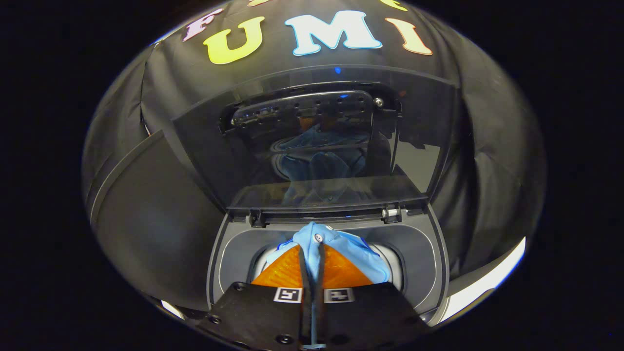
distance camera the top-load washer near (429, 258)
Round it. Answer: Somewhere near 16 cm.
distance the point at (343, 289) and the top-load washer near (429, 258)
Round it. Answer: I'd say 19 cm.
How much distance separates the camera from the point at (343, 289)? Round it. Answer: Roughly 6 cm.
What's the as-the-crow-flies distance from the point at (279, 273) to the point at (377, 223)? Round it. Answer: That's roughly 19 cm.
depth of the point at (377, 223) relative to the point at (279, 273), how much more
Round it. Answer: It's 14 cm deeper.
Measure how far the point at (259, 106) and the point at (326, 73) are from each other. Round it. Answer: About 8 cm, straight-line.
